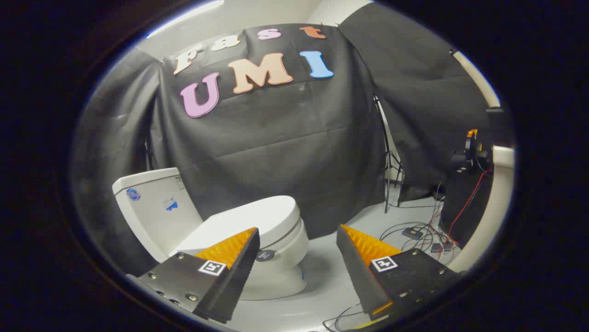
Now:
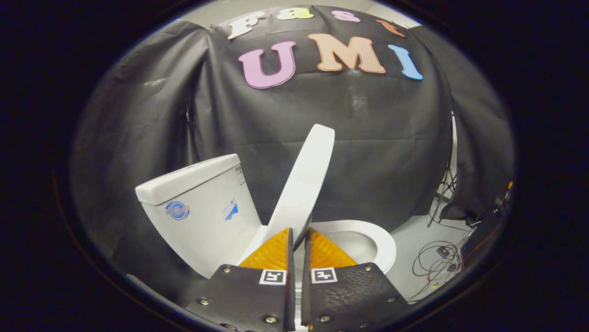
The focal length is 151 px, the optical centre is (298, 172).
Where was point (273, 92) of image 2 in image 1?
[205, 118]
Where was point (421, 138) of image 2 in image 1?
[336, 128]
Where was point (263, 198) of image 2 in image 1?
[209, 207]
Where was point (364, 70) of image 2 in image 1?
[272, 83]
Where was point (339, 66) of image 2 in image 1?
[250, 86]
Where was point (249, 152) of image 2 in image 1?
[194, 171]
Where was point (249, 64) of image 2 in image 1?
[187, 97]
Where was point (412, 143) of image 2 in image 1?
[326, 135]
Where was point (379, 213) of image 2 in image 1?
[316, 206]
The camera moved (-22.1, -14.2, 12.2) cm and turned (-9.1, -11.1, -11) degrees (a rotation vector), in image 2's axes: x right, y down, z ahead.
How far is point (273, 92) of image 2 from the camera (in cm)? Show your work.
In image 1: (205, 118)
Lens distortion: too large to triangulate
Estimated depth ≈ 66.4 cm
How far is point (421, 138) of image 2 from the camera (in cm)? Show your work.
In image 1: (336, 128)
Lens distortion: too large to triangulate
Estimated depth ≈ 58.3 cm
